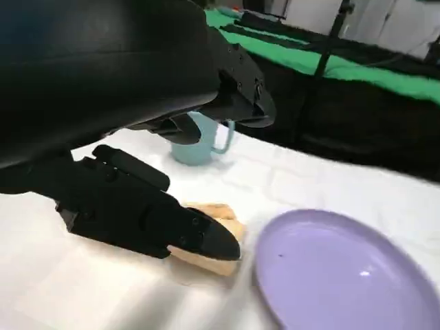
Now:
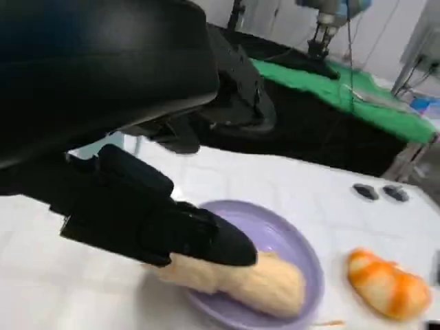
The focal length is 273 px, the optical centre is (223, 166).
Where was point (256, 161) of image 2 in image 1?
[354, 174]
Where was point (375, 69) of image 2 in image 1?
out of view
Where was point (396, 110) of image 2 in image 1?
out of view
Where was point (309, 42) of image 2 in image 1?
[430, 45]
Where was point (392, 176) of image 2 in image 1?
out of view
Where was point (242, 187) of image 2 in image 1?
[336, 199]
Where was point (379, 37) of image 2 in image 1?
out of view
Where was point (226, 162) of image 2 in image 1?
[319, 170]
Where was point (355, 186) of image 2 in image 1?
out of view
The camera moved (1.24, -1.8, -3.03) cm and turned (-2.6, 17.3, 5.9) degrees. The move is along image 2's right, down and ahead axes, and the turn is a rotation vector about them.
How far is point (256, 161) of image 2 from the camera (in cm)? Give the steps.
Match in image 1: (354, 174)
Lens distortion: small
Without the rotation = (354, 174) rotated by (2.6, -17.3, -5.9) degrees = (263, 153)
Parallax in y = 153 - 161 = -8 px, too small to triangulate
Depth by eye: about 60.0 cm
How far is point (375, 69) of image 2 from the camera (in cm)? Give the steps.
Match in image 1: out of view, so can't triangulate
Depth by eye: about 167.1 cm
